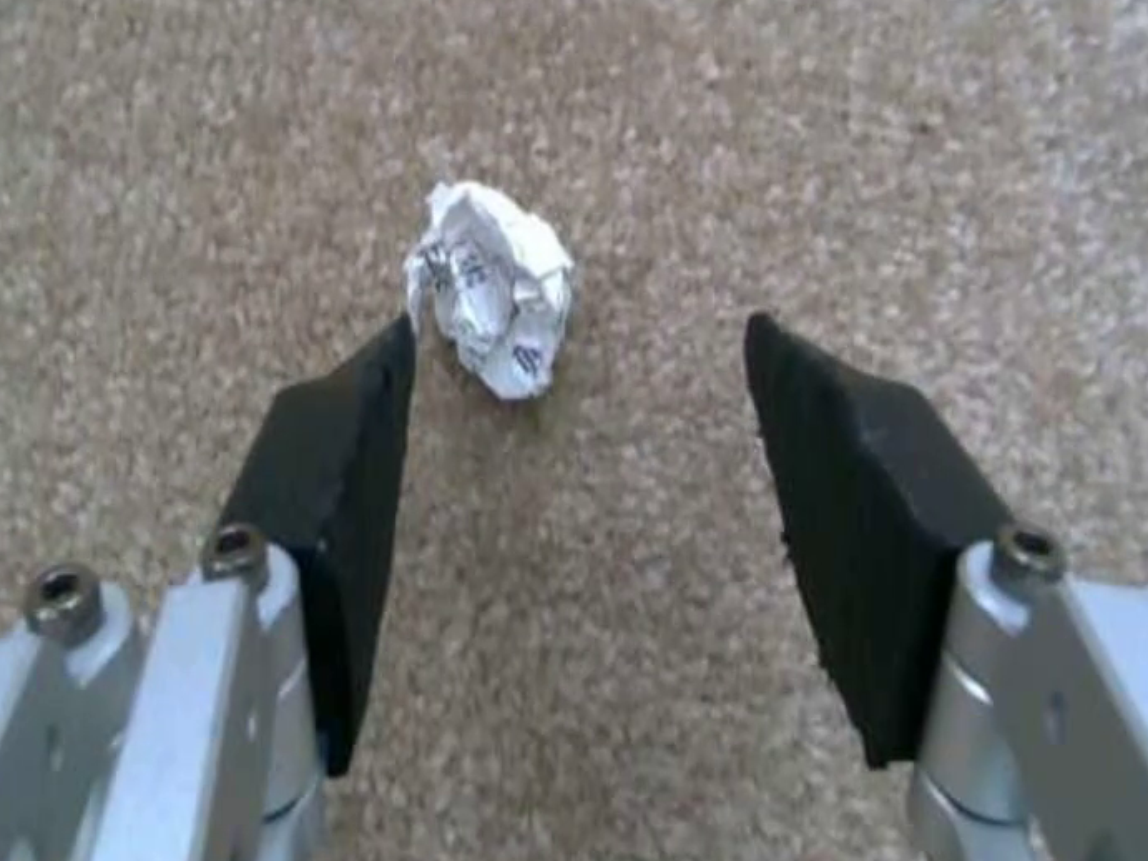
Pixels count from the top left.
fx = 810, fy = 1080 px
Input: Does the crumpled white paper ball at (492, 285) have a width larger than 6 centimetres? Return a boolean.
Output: False
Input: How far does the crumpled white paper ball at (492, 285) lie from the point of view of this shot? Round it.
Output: The crumpled white paper ball at (492, 285) sits 6 inches from the camera.
